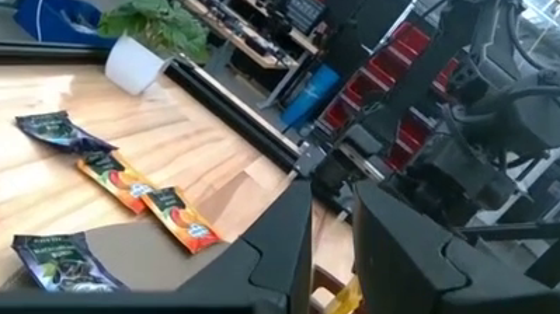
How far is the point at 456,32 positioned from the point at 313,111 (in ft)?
13.17

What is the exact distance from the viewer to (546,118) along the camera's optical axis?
372mm

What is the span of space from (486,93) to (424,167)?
98mm

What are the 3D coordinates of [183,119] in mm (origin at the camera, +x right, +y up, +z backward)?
(-141, 55, -667)

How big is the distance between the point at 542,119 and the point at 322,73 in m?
4.32

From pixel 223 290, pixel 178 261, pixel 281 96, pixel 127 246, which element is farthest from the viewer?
pixel 281 96

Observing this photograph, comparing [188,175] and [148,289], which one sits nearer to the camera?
[148,289]

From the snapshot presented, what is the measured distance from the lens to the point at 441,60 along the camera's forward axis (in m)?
0.68

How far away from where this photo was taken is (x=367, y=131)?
28.19 inches

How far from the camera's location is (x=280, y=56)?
2.32 meters

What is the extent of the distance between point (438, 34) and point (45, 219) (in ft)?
1.92

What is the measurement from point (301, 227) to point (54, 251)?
0.920ft

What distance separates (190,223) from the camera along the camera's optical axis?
448 millimetres

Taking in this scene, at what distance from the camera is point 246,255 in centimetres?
7.0

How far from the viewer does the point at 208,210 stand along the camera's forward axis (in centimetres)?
50.9

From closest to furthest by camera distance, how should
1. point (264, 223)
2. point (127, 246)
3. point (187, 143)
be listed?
point (264, 223) < point (127, 246) < point (187, 143)

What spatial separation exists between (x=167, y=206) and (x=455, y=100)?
307mm

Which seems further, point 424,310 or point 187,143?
point 187,143

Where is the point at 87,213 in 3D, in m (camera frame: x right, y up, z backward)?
(-0.156, -0.046, -0.377)

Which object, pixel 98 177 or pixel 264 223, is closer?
pixel 264 223

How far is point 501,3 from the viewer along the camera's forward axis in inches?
22.05

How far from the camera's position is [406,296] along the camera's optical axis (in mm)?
72

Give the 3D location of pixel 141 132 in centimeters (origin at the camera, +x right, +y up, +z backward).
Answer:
(-16.7, 3.0, -55.2)
